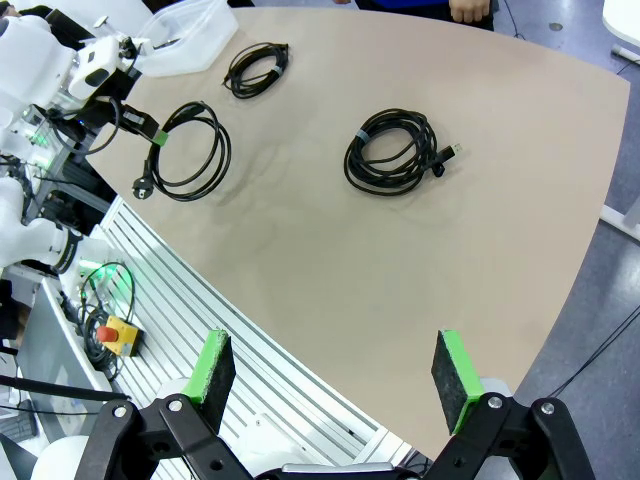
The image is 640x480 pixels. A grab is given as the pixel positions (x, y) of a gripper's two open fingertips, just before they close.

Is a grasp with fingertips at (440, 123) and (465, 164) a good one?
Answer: No

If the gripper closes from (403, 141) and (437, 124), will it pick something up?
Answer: Yes

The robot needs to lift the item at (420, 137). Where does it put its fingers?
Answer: [[397, 145], [397, 197]]

